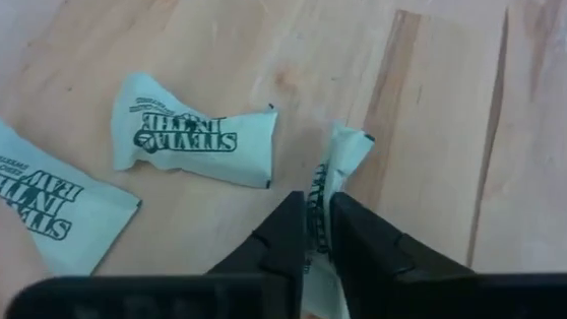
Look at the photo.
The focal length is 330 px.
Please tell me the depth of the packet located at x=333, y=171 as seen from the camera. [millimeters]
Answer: about 108 mm
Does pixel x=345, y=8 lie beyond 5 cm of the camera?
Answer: yes
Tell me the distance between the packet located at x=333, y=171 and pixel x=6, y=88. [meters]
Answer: about 0.126 m
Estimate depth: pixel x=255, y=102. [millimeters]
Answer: about 122 mm
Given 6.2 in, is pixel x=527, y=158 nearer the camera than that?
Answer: yes
